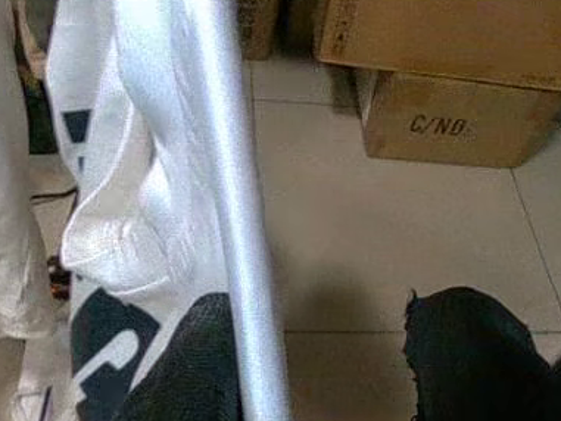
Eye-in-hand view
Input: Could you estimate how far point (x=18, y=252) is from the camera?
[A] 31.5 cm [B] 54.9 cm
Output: [B] 54.9 cm
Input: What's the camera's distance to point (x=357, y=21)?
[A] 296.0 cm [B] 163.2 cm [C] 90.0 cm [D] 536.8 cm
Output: [C] 90.0 cm
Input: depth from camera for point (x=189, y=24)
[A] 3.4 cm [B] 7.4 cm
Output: [B] 7.4 cm
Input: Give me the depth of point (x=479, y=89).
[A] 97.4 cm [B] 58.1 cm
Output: [A] 97.4 cm
